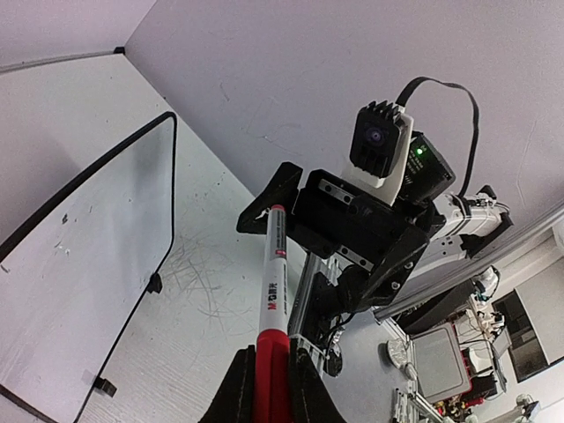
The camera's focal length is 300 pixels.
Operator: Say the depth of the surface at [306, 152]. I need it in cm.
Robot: Around 67 centimeters.
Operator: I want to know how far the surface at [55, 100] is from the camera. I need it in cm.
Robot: It's about 41 centimeters away.
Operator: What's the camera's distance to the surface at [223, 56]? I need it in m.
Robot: Estimated at 0.62 meters.
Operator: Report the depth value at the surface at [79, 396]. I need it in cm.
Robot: Depth: 21 centimeters.
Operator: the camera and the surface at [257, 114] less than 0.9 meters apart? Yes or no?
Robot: yes
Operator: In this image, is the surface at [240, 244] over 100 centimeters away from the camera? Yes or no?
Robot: no
